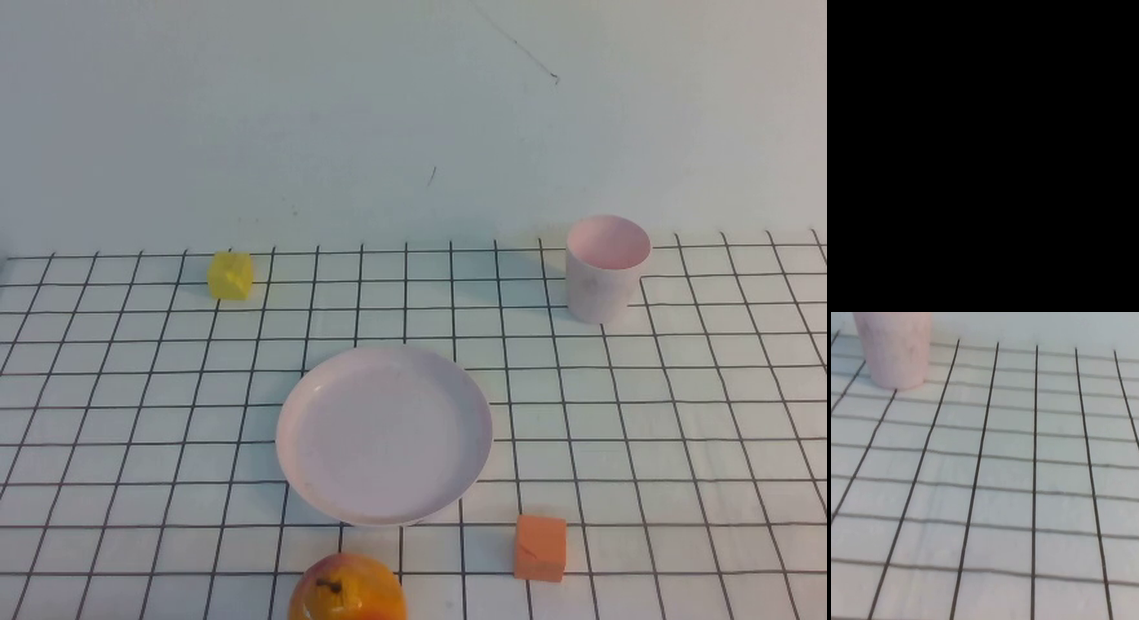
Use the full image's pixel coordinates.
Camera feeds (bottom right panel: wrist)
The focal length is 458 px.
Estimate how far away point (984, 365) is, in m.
0.489
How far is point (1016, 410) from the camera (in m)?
0.433
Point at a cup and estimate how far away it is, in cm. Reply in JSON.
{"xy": [892, 334], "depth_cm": 41.9}
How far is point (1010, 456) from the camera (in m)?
0.383
